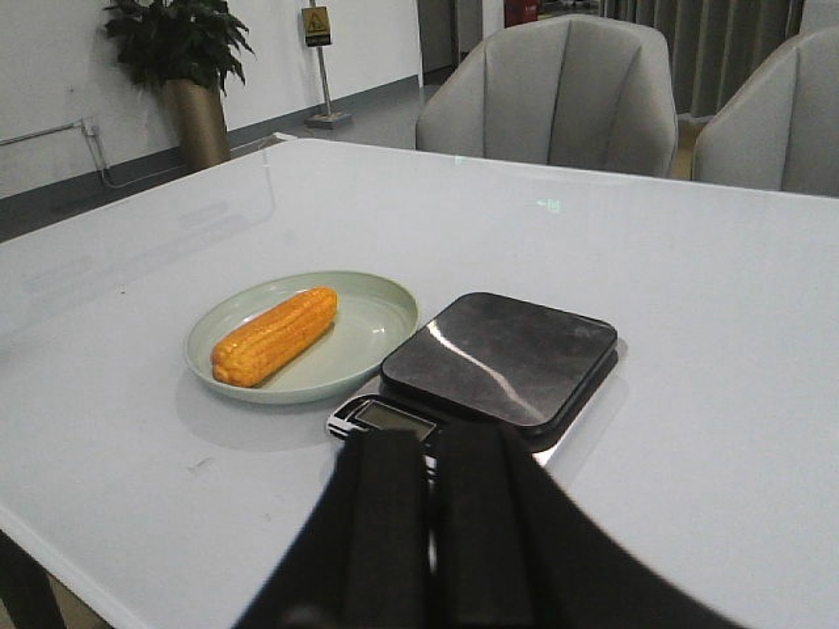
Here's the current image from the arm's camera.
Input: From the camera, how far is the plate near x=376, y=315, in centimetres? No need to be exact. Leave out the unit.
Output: 59
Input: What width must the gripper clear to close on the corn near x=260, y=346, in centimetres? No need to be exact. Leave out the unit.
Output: 4
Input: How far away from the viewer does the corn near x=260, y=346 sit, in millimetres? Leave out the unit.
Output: 502
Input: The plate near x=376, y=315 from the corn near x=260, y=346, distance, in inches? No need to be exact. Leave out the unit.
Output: 5
